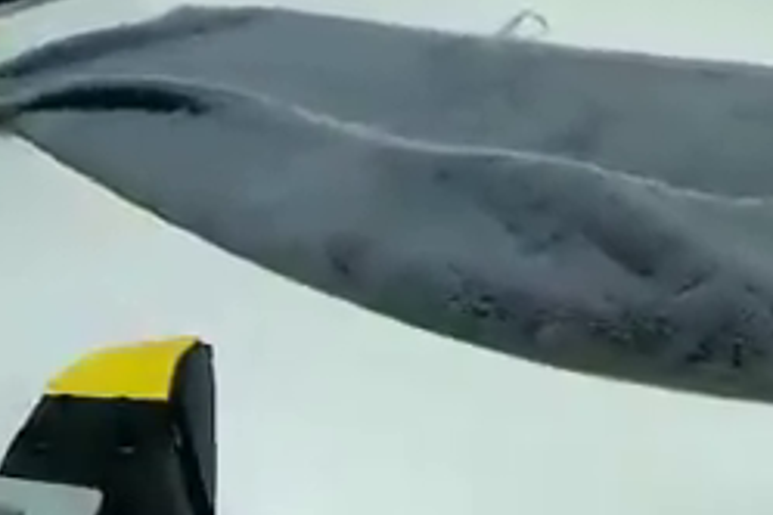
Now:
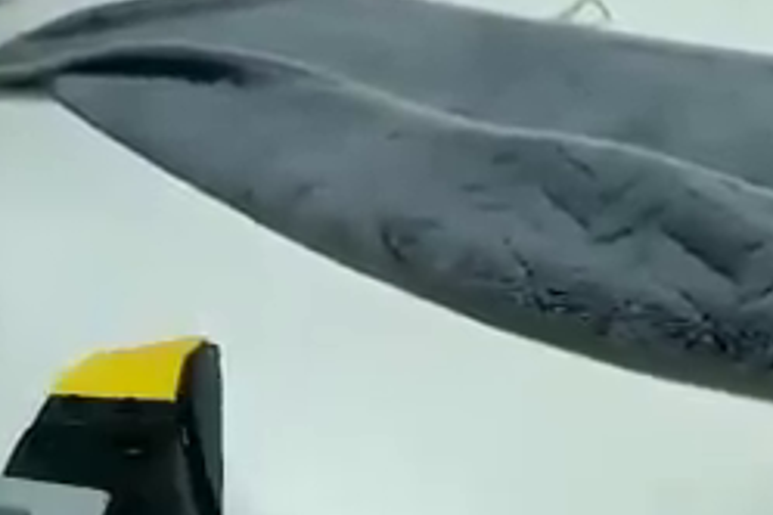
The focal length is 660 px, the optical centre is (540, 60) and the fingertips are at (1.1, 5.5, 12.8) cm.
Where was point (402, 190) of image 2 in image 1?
[351, 212]
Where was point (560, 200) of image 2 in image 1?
[494, 213]
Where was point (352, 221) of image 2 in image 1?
[306, 243]
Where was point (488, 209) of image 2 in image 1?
[429, 225]
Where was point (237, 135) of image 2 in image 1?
[197, 165]
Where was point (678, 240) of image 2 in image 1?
[601, 246]
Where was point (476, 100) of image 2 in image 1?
[421, 120]
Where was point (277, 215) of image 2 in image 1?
[238, 240]
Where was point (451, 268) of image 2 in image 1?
[393, 281]
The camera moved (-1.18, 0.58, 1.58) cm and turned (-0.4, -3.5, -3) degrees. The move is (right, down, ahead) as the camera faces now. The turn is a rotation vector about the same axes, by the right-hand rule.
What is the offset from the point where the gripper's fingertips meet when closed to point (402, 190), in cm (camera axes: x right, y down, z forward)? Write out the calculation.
Match in image 1: (351, 212)
Lens distortion: too large to triangulate
Estimated depth ≈ 22.8 cm
Right of the camera ≈ -4.9 cm
Down from the camera ≈ 4.6 cm
From the fingertips = (right, down, depth) - fingertips = (-4.9, 4.6, 22.8) - (1.1, 5.5, 12.8) = (-6.0, -0.9, 10.0) cm
Between the fingers? no
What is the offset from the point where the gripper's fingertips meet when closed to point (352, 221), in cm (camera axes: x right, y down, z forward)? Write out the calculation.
Match in image 1: (306, 243)
Lens distortion: too large to triangulate
Estimated depth ≈ 21.2 cm
Right of the camera ≈ -6.4 cm
Down from the camera ≈ 5.5 cm
From the fingertips = (right, down, depth) - fingertips = (-6.4, 5.5, 21.2) - (1.1, 5.5, 12.8) = (-7.5, 0.0, 8.4) cm
Between the fingers? no
